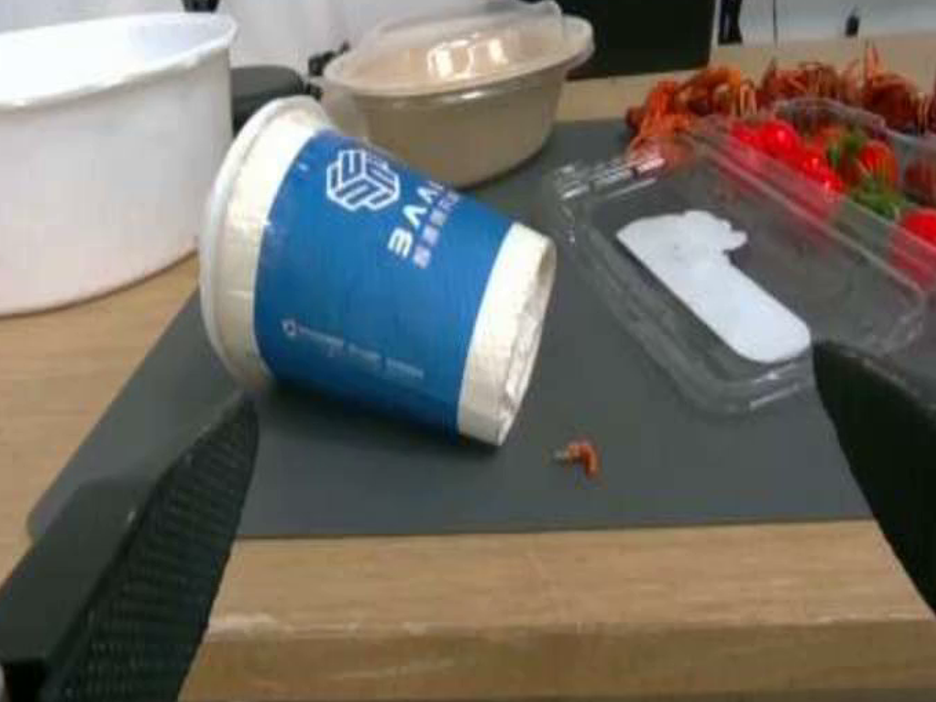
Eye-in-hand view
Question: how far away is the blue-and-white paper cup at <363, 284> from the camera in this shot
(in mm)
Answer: 236 mm.

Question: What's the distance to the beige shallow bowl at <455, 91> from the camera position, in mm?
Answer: 396 mm.

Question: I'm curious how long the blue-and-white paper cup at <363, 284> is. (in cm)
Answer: Somewhere around 13.1 cm.

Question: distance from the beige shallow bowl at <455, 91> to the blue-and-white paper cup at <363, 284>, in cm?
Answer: Around 18.7 cm, point to point.

